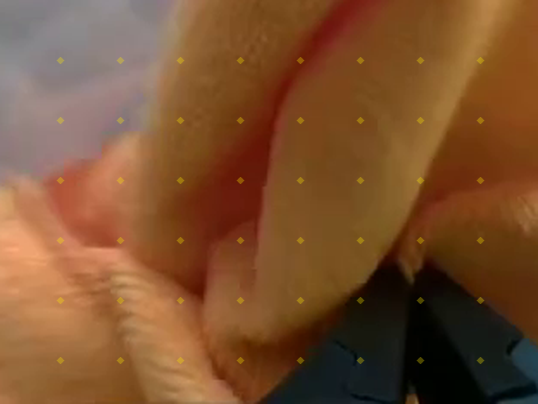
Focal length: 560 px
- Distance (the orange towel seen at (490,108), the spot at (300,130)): 4 cm
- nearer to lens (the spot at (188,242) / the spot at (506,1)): the spot at (506,1)
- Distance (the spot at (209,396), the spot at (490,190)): 6 cm
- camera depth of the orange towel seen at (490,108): 10 cm
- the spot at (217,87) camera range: 10 cm
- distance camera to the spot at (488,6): 8 cm
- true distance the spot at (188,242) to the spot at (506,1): 8 cm
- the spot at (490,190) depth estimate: 10 cm
